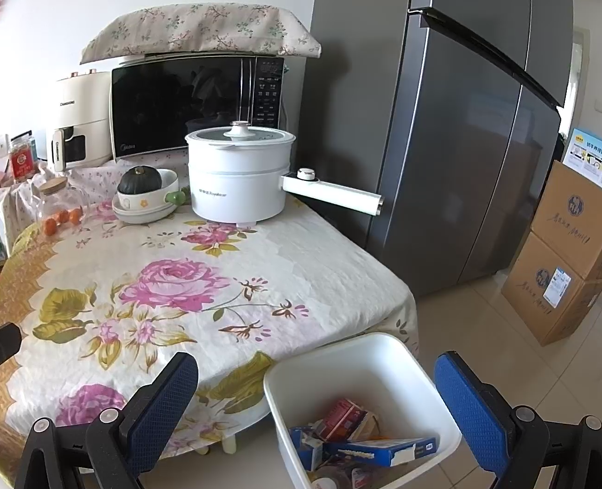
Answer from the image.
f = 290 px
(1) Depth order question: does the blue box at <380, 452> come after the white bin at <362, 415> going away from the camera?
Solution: Nope.
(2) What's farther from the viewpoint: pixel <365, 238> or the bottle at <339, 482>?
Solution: pixel <365, 238>
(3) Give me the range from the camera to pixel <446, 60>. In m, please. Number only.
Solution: 0.448
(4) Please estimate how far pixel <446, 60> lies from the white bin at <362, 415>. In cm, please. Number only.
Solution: 71.7
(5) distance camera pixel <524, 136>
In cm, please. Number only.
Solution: 66.3
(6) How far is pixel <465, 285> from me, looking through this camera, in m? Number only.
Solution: 0.983
